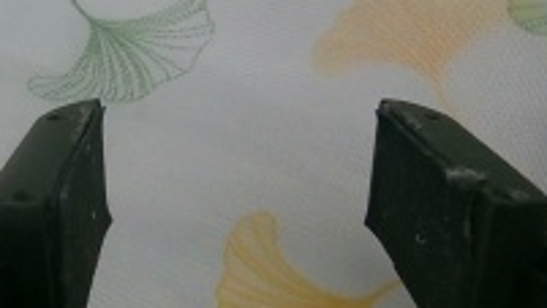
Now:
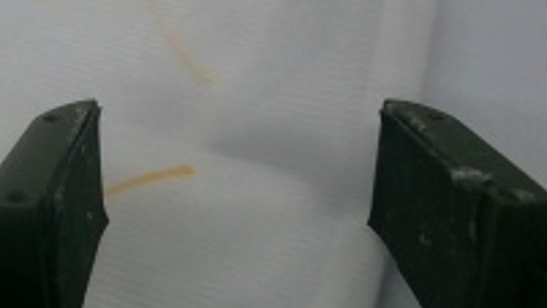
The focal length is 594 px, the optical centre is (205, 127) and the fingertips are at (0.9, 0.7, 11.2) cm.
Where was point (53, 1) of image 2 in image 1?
[338, 75]
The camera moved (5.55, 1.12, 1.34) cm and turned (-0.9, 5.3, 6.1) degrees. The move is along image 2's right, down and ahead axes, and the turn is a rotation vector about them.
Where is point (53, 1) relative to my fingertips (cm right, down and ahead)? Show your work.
Match in image 1: (338, 75)
Lens distortion: small
Corrected for the turn = (338, 75) rotated by (0.9, -5.3, -6.1) degrees = (275, 56)
Disparity in x = 275 - 53 = 222 px
Pixels from centre = 275 - 205 = 70 px
Depth = (focal length × move right - pixels from centre × move ahead) / disparity = (594 × 5.55 - 70 × 1.34) / 222 = (3296.7 - 93.8) / 222 = 3202.9 / 222 = 14.4 cm
Right of the camera = (x - centre x) × depth / focal length = (53 - 205) × 14.4 / 594 = -3.7 cm
Down from the camera = (y - centre y) × depth / focal length = (1 - 127) × 14.4 / 594 = -3.1 cm
From the fingertips = (right, down, depth) - fingertips = (-3.7, -3.1, 14.4) - (0.9, 0.7, 11.2) = (-4.6, -3.8, 3.2) cm
Between the fingers? no
